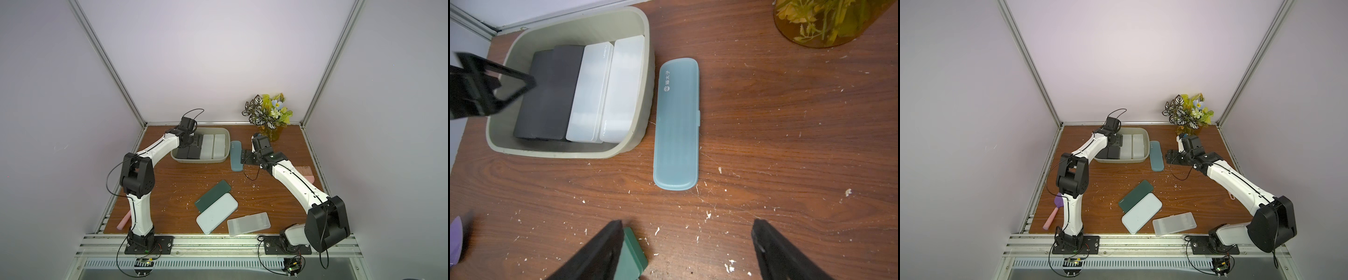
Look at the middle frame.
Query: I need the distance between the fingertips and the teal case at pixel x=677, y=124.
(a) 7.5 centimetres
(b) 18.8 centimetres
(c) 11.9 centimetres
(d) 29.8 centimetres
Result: b
